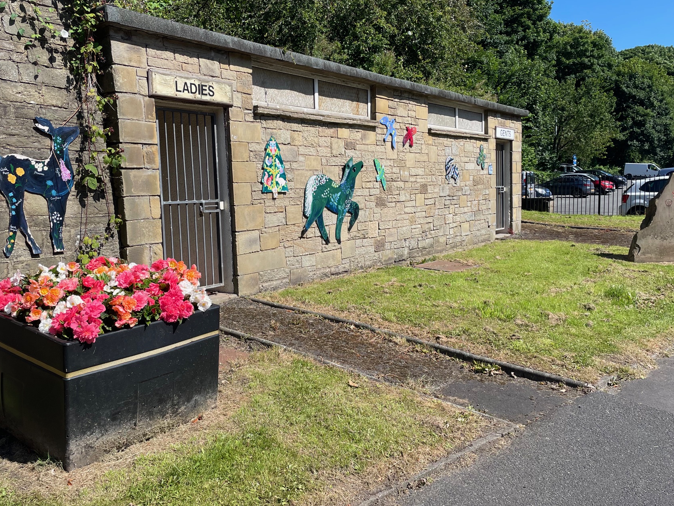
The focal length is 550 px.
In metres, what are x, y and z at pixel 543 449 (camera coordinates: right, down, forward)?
(1.38, 1.31, 3.75)

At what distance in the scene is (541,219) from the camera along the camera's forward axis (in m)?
19.6

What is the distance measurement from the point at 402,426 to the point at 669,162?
52.4 metres

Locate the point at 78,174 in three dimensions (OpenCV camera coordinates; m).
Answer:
(-2.84, -0.86, 6.02)

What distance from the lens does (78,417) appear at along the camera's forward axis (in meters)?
3.28

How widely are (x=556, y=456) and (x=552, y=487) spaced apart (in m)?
0.39

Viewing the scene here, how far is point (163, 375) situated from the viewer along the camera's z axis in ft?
12.1

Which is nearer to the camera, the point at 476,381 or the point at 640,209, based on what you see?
the point at 476,381

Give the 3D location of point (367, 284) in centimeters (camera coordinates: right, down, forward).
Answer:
(48, 49, 879)

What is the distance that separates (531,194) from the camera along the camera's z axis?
89.0 ft

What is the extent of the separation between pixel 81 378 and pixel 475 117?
12366 millimetres

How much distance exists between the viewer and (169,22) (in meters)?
6.48

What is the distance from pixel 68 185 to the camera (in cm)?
590

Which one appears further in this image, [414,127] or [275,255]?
[414,127]

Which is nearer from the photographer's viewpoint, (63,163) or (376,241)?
(63,163)

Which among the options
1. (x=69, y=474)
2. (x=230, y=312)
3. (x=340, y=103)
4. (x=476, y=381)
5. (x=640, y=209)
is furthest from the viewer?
(x=640, y=209)

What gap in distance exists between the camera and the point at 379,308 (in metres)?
7.22

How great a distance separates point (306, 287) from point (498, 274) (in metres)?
3.35

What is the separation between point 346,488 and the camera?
3.22m

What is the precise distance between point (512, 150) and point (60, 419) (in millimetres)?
14477

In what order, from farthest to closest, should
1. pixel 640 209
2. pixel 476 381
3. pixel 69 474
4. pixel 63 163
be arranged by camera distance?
1. pixel 640 209
2. pixel 63 163
3. pixel 476 381
4. pixel 69 474

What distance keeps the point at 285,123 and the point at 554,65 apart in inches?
1505

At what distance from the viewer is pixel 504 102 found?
31305 mm
